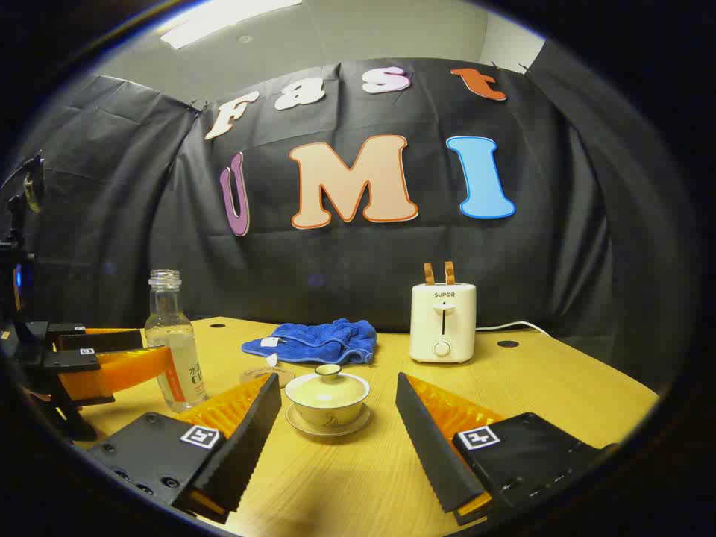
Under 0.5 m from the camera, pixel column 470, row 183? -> No
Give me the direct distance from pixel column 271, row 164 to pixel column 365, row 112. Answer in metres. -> 0.40 m
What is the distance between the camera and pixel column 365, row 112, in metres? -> 0.70 m
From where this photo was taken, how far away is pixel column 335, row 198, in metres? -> 0.71 m
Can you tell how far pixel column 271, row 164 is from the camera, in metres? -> 0.74 m
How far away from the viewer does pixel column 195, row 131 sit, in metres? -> 0.81 m
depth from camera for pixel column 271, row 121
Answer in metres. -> 0.76 m
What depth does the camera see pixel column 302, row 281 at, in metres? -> 0.75 m
